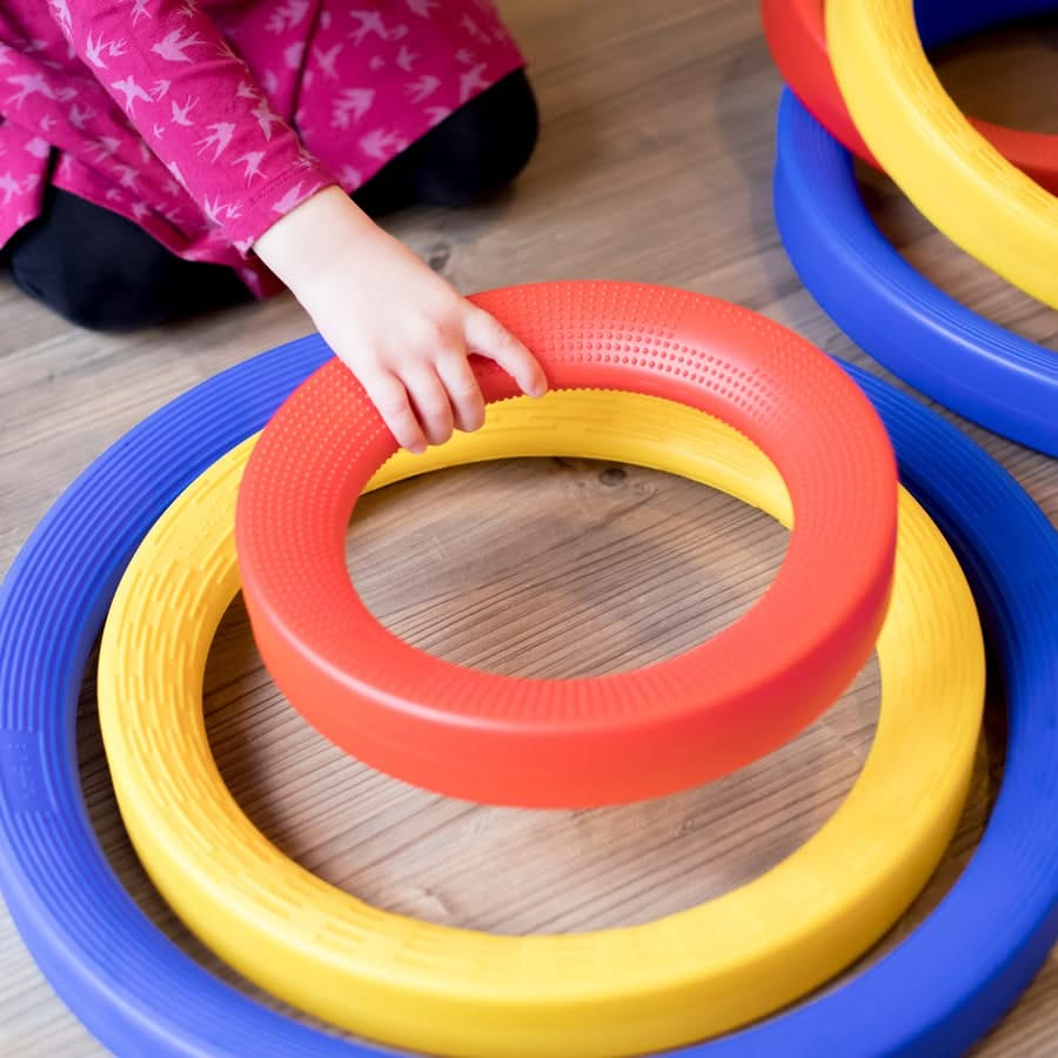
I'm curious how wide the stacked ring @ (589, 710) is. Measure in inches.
Roughly 10.4in
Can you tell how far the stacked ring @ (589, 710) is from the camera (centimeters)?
Roughly 86.0cm
